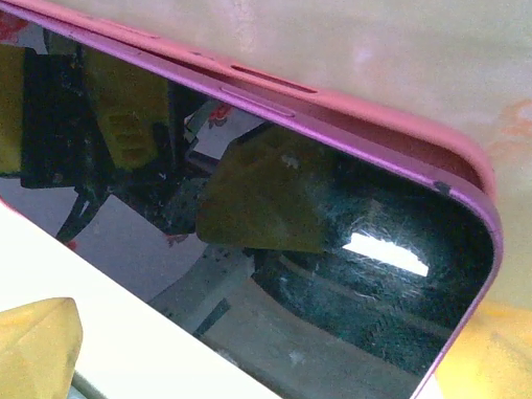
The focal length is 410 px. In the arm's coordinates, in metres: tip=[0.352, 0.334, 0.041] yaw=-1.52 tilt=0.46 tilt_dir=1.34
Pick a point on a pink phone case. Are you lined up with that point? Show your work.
Pink phone case: at (347, 106)
Where the gripper would land: (291, 256)
Error right in the image ≈ 0.015 m
Error up in the image ≈ 0.045 m
Image right, in the arm's axes = (cos(yaw), sin(yaw)) = (cos(-1.52), sin(-1.52)) = (0.051, -0.999)
Image up, in the arm's axes = (-sin(yaw), cos(yaw)) = (0.999, 0.051)
Move = error right × image right + error up × image up = 0.015 × (0.051, -0.999) + 0.045 × (0.999, 0.051) = (0.046, -0.013) m
New position = tip + move = (0.352, 0.334) + (0.046, -0.013) = (0.398, 0.321) m
Distance to move = √(0.046² + (-0.013)²) = 0.048 m
Lined up (within 0.02 m)? 0.048 ≥ 0.02, so no
